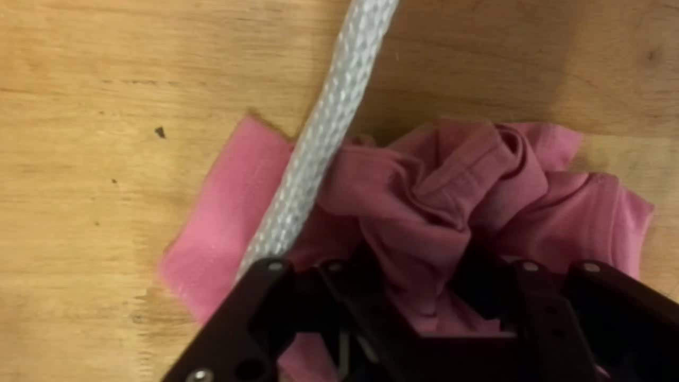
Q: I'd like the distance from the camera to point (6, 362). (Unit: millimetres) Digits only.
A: 176
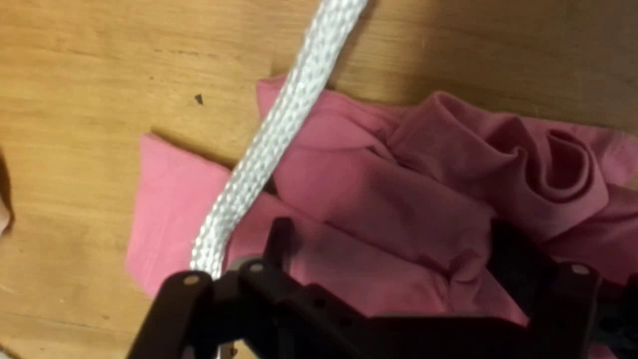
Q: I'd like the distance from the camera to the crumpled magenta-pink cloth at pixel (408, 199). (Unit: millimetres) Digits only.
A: 155
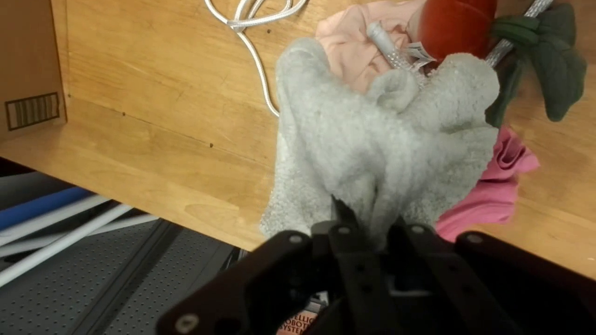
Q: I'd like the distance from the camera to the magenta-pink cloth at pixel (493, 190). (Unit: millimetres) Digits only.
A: 368
